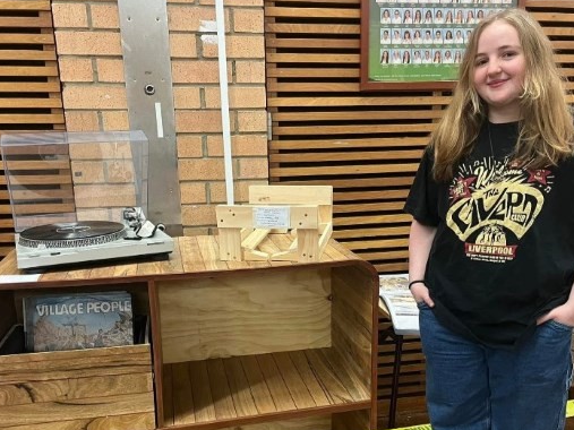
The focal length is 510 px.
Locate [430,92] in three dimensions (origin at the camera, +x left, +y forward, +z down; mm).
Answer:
(-617, 2142, -527)

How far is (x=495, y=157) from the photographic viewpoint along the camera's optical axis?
1287 millimetres

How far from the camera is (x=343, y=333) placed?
185 centimetres

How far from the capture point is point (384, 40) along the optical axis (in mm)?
2042

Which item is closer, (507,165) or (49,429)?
(507,165)

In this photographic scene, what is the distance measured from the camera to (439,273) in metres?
1.38

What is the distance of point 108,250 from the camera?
4.87 feet

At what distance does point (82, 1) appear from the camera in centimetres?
182

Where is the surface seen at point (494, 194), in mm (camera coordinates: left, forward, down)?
(-529, 1270, -53)

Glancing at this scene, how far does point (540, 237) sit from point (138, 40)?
150 cm

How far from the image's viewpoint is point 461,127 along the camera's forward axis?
1.34 meters

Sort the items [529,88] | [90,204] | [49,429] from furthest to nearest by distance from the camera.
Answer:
1. [90,204]
2. [49,429]
3. [529,88]

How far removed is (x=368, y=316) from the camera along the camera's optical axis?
159 cm

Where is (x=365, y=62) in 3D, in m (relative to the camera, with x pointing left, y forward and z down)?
(-0.32, 2.04, -0.62)

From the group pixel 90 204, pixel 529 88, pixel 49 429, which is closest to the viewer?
pixel 529 88

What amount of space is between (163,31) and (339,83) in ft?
2.34

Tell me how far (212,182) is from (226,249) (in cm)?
57

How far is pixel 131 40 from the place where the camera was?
73.2 inches

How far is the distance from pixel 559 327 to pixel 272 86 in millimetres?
1348

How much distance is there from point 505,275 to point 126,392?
1.11m

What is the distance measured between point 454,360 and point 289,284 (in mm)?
740

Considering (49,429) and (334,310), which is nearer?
(49,429)

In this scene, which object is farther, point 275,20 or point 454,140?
point 275,20
